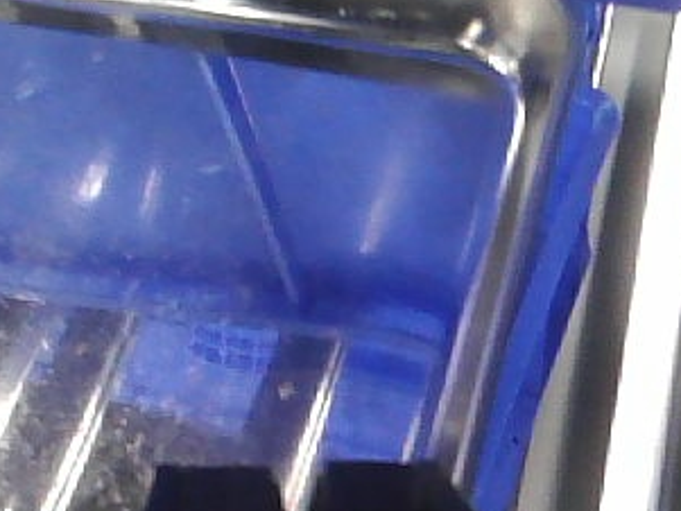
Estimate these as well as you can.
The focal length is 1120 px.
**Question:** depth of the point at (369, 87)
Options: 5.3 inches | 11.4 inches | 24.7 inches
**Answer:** 11.4 inches

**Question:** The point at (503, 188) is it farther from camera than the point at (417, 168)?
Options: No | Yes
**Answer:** No

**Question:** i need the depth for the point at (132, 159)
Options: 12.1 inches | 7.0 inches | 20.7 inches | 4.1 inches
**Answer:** 12.1 inches

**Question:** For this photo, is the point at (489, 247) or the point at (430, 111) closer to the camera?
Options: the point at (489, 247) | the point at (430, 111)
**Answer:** the point at (489, 247)

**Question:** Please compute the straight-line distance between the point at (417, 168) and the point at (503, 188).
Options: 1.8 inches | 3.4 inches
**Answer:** 1.8 inches

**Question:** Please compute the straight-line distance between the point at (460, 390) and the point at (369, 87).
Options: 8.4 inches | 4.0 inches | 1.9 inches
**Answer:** 4.0 inches

